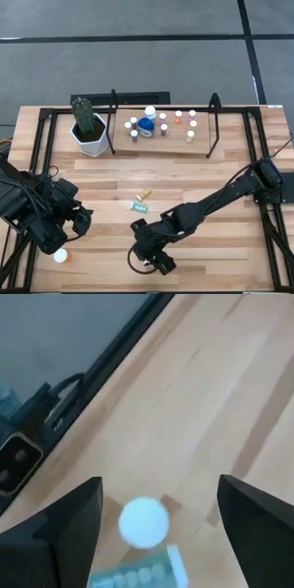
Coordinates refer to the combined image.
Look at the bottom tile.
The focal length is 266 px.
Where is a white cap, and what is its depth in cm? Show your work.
Position in the image: (144, 523)
Endpoints: (144, 496), (144, 549)
Size in the image = 549 - 496 = 53 px
Real size ≈ 2.6 cm
Distance = focal length · real size / size in the image = 266 · 2.6 / 53 = 13.0 cm
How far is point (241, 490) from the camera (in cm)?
8.8
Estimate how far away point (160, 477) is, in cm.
20.8
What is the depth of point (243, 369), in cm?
23.3
